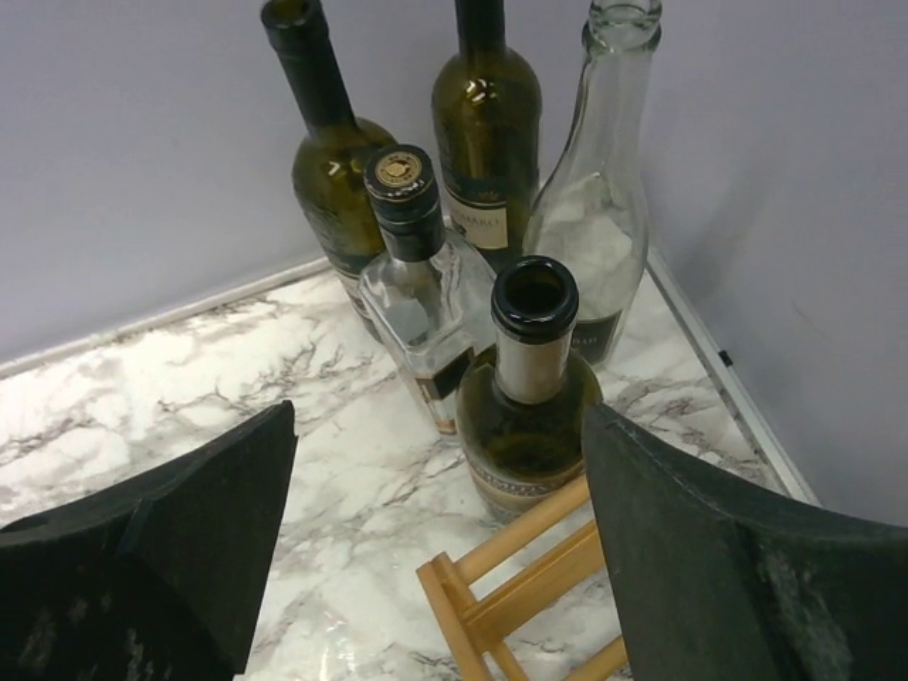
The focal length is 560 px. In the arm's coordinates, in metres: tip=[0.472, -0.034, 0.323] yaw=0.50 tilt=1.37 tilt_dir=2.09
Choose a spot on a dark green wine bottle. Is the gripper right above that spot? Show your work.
Dark green wine bottle: at (535, 405)
Going straight down, the gripper lands at: (494, 565)
Error right in the picture ≈ 0.030 m
Error up in the picture ≈ 0.037 m
Picture right, in the arm's axes = (cos(yaw), sin(yaw)) = (cos(0.50), sin(0.50)) = (0.878, 0.479)
Picture up, in the arm's axes = (-sin(yaw), cos(yaw)) = (-0.479, 0.878)
Move = error right * picture right + error up * picture up = 0.030 * (0.878, 0.479) + 0.037 * (-0.479, 0.878) = (0.009, 0.047) m
Target = tip + move = (0.472, -0.034) + (0.009, 0.047) = (0.481, 0.013) m
Distance to move = sqrt(0.009^2 + 0.047^2) = 0.048 m
Lined up (within 0.02 m)? 0.048 >= 0.02, so no
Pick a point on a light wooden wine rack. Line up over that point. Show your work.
Light wooden wine rack: at (518, 588)
Going straight down, the gripper lands at: (494, 565)
Error right in the picture ≈ 0.018 m
Error up in the picture ≈ -0.029 m
Picture right, in the arm's axes = (cos(yaw), sin(yaw)) = (cos(0.50), sin(0.50)) = (0.878, 0.479)
Picture up, in the arm's axes = (-sin(yaw), cos(yaw)) = (-0.479, 0.878)
Move = error right * picture right + error up * picture up = 0.018 * (0.878, 0.479) + (-0.029) * (-0.479, 0.878) = (0.030, -0.017) m
Target = tip + move = (0.472, -0.034) + (0.030, -0.017) = (0.502, -0.051) m
Distance to move = sqrt(0.030^2 + (-0.017)^2) = 0.034 m
Lined up already (within 0.02 m)? 0.034 >= 0.02, so no
